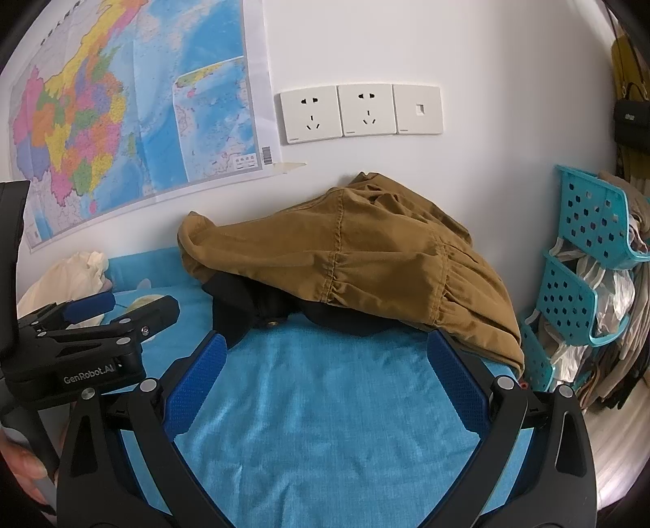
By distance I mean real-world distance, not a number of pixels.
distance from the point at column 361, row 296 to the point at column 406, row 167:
280 mm
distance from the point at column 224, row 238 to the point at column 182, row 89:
306 mm
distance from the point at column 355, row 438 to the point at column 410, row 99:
446 mm
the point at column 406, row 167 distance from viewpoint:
388 mm
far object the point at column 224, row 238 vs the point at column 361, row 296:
the point at column 224, row 238
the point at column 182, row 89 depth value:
312 mm
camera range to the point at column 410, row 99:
328 mm
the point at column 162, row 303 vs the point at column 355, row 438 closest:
the point at column 162, row 303
